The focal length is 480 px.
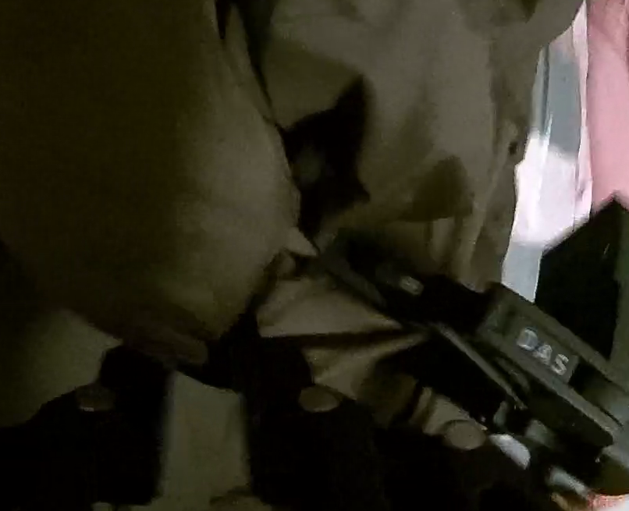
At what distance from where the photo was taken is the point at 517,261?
0.551 m

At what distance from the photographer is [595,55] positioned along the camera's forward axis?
30.62 inches

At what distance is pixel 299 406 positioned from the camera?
0.293 feet

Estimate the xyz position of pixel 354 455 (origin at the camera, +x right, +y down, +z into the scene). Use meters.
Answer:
(0.008, 0.034, 0.077)

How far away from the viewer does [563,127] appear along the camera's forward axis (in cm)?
64.7

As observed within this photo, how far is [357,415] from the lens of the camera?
8.7 cm

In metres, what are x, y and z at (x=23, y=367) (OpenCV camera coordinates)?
(-0.090, 0.039, 0.131)

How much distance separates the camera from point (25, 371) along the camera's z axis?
5.16 inches

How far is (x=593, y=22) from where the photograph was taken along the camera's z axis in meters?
0.785

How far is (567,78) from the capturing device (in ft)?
2.179

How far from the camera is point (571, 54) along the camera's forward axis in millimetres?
687
